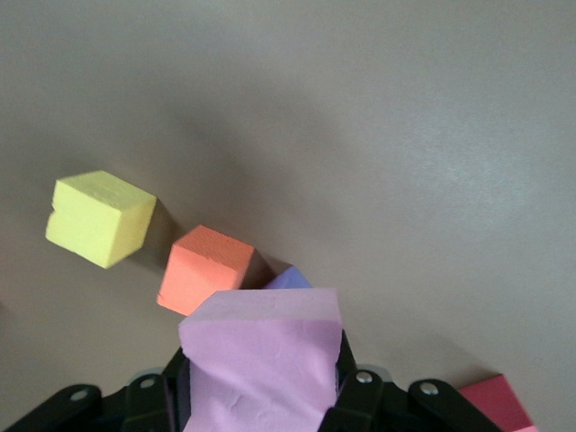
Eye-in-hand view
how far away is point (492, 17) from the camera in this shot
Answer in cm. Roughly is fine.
About 26 cm

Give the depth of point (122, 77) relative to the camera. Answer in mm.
About 319 mm

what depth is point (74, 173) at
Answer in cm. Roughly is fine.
About 35 cm

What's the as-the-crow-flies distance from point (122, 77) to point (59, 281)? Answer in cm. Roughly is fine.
About 24 cm

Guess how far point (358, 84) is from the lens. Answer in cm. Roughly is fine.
About 29 cm

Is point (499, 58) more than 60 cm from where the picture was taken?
No

